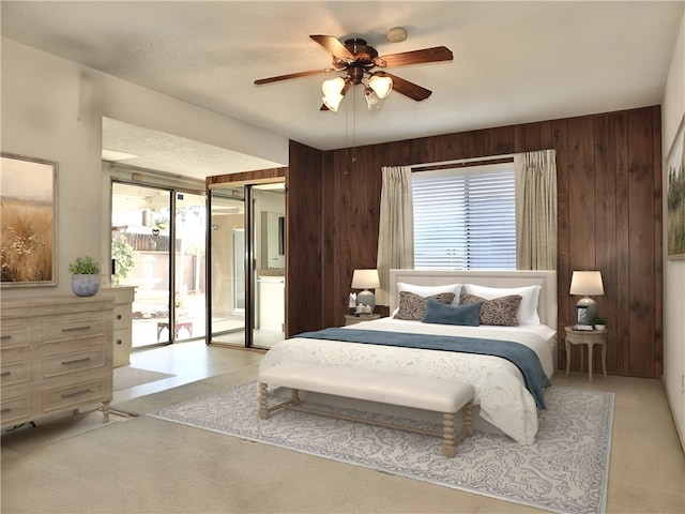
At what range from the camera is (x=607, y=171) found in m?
5.13

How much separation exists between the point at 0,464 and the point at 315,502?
193 centimetres

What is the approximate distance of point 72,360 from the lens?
11.2 feet

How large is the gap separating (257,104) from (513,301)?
320cm

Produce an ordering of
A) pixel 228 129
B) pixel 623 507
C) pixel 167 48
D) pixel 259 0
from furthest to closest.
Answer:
1. pixel 228 129
2. pixel 167 48
3. pixel 259 0
4. pixel 623 507

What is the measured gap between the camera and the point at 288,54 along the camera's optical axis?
3641 mm

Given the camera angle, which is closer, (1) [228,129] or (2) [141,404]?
(2) [141,404]

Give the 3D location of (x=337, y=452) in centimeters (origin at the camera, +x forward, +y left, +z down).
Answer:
(306, 3, 122)

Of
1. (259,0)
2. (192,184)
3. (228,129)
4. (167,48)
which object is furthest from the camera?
(192,184)

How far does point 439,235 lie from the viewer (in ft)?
19.9

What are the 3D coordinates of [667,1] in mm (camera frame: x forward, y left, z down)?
(2908, -1927, -1514)

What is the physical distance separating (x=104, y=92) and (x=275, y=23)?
1.75m

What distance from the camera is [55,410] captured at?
3312 mm

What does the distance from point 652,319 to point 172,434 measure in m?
4.59

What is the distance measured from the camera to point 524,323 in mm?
4992

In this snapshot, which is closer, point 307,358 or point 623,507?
point 623,507

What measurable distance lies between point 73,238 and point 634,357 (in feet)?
17.5

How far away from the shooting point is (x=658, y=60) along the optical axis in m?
3.76

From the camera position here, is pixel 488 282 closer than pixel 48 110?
No

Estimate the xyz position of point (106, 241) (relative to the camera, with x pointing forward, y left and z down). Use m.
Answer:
(6.15, 2.96, -0.19)

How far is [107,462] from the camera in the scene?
2.90 meters

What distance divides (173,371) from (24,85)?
3.12m

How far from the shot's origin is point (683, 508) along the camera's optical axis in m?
2.36
